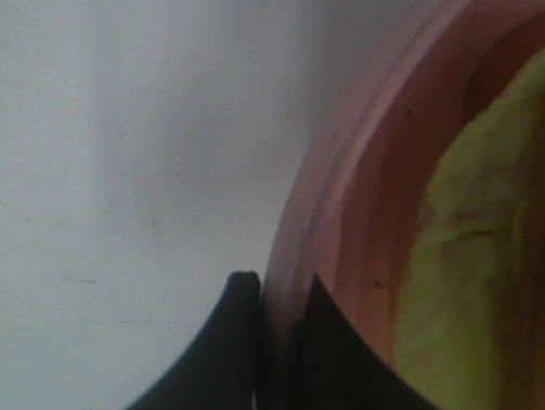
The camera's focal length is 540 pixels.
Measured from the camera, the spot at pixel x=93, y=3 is 173 millimeters away.
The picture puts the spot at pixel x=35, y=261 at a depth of 196 millimeters.
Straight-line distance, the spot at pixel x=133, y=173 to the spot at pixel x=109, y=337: 65 millimeters.
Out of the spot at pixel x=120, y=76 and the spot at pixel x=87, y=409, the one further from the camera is the spot at pixel x=87, y=409.
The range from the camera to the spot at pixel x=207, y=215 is 203 millimeters.
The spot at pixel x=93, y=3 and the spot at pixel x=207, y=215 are 83 millimeters apart.
